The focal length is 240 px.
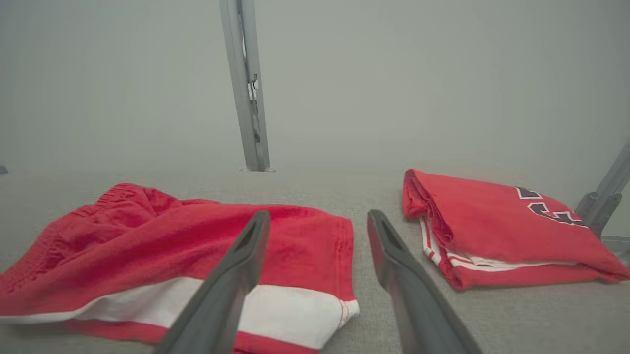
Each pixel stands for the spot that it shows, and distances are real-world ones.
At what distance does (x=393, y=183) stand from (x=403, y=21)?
0.363 metres

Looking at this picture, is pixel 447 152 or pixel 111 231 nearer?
pixel 111 231

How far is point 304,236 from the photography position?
0.212m

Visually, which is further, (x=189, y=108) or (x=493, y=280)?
(x=189, y=108)

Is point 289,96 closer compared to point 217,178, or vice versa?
point 217,178

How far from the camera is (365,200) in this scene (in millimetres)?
348

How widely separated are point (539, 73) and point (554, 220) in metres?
0.427

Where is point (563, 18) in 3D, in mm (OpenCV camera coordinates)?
(508, -324, 456)

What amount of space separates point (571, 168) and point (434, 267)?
66.8 cm

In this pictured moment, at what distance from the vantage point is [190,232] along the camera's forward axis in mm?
195

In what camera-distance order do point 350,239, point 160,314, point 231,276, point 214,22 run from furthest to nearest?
point 214,22, point 350,239, point 160,314, point 231,276

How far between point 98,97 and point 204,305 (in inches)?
33.45

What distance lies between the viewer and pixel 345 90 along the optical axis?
595 mm

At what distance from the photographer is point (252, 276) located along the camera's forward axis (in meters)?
0.084

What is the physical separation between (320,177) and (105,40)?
0.650 meters

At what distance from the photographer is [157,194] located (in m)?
0.273

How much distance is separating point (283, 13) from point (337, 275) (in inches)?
21.96

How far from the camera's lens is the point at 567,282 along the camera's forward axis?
22.0 centimetres

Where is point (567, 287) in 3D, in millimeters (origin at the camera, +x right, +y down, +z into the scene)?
(241, 106, 217)

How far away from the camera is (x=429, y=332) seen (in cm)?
5.8

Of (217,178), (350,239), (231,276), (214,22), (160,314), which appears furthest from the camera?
(214,22)

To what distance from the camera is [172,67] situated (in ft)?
1.968

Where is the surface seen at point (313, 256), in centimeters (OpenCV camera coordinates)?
(0.0, 6.5, 19.6)
